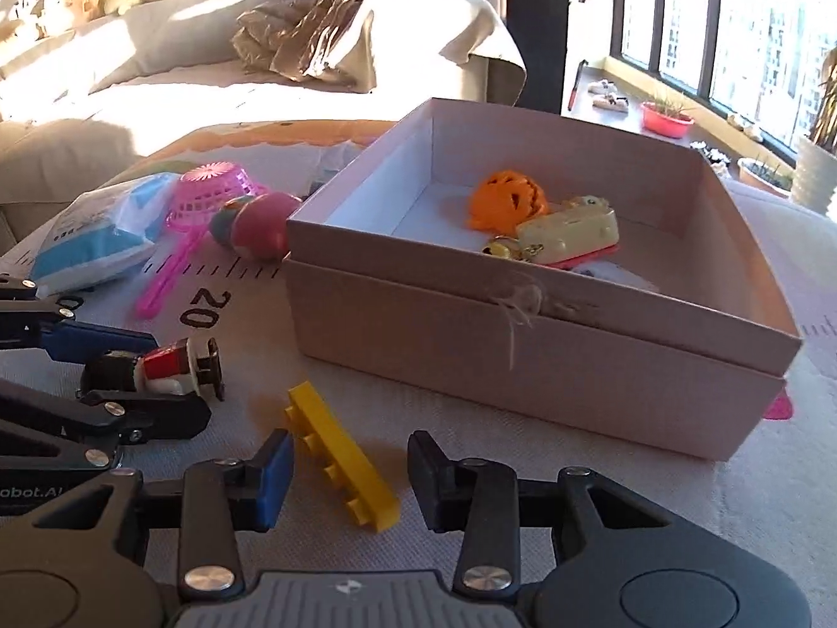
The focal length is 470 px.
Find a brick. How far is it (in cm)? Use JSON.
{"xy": [342, 464], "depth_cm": 15.2}
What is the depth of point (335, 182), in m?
0.200
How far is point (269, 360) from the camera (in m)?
0.213
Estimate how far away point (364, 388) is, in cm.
19.6
